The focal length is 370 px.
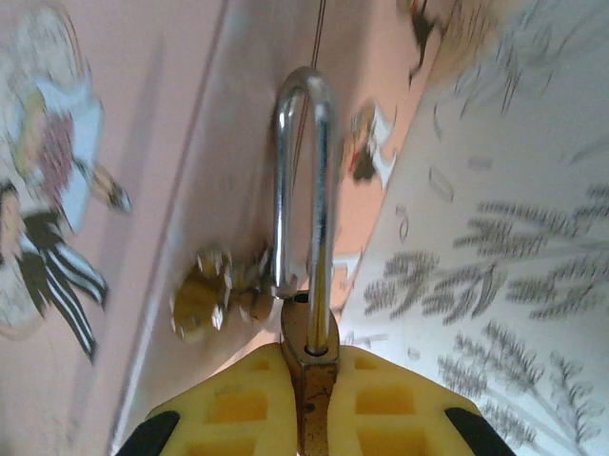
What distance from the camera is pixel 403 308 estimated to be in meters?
0.13

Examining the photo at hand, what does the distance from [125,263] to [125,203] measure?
0.01 metres

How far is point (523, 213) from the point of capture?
0.11 m

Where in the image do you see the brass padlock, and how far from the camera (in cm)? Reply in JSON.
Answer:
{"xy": [310, 375], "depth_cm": 7.7}

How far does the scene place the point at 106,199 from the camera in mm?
89

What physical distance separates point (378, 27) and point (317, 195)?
5.5 centimetres

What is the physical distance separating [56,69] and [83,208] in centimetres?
4.9

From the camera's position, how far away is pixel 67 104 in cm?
10.6

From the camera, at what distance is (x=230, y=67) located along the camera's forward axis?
6.7 cm

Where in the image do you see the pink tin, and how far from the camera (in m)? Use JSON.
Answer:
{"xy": [143, 142], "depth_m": 0.080}

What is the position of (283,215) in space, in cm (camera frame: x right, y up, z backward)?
(-0.6, 0.3, -8.6)

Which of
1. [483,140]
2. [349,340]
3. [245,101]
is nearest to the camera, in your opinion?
[245,101]

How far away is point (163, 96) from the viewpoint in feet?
0.25

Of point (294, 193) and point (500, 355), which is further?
point (500, 355)

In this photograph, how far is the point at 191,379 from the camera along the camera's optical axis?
8.7 centimetres

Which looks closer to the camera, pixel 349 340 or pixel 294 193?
pixel 294 193

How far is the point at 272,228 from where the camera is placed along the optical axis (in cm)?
9.0

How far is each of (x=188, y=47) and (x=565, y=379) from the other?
126 mm

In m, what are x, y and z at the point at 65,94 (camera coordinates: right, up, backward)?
(-0.071, 0.039, -0.107)
